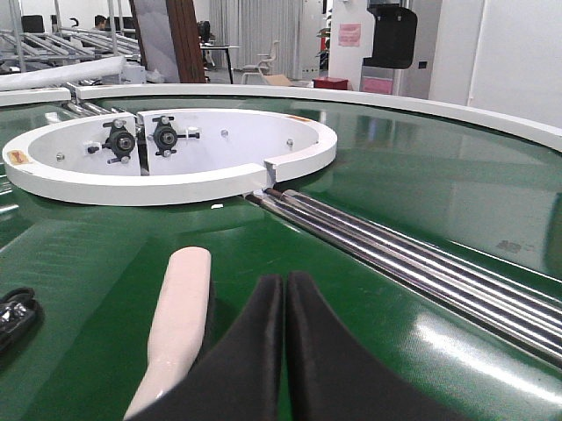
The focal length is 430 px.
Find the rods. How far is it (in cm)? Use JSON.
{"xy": [421, 258], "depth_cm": 50.7}
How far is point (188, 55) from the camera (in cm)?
200.6
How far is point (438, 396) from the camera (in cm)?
31.7
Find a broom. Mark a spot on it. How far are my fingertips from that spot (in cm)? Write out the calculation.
Where the fingertips would meet: at (283, 303), depth ≈ 12.0 cm
Broom: at (180, 307), depth ≈ 31.8 cm
Forward = object depth - fingertip depth = 31.8 - 12.0 = 19.8 cm
Right of the fingertips ≈ -7.5 cm
Down from the fingertips ≈ 5.2 cm
Straight-line distance = sqrt(forward^2 + right^2 + down^2) = sqrt(19.8^2 + (-7.5)^2 + 5.2^2) = 21.8 cm
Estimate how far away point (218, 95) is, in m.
1.674
